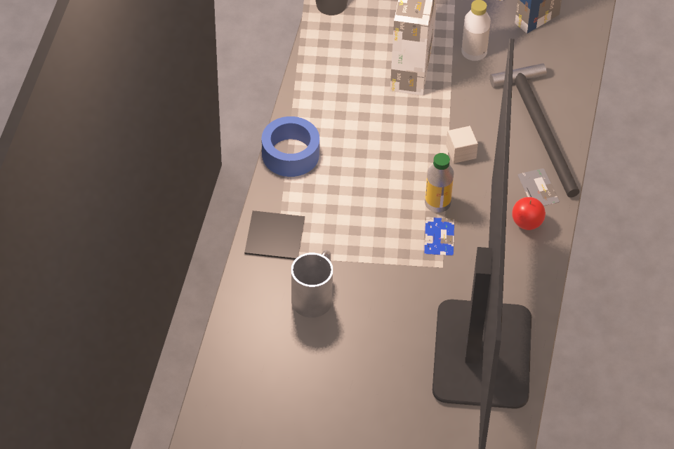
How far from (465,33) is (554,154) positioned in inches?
12.74

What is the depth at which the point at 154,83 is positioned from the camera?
4.104m

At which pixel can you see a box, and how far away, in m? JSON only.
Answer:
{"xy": [412, 45], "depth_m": 3.839}

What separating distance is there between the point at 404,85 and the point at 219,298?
0.609m

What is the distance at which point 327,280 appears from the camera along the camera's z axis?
11.656 ft

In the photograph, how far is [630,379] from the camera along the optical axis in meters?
4.672

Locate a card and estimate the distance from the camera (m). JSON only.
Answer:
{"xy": [439, 236], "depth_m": 3.736}

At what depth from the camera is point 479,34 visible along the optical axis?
3.946 meters

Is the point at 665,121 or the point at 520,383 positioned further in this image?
the point at 665,121

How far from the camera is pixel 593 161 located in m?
5.071

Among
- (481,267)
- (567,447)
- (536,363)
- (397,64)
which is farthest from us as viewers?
(567,447)

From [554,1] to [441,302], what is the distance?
75.9 cm

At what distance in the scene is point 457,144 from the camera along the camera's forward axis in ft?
12.513

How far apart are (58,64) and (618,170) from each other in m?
2.070

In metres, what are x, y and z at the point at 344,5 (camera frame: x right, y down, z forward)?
(0.015, -0.445, 4.066)

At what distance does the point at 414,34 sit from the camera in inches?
150.15

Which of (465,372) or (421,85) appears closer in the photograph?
(465,372)

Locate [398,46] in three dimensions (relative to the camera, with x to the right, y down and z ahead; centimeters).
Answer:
(11.8, -34.2, 384.9)

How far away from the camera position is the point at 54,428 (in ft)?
12.411
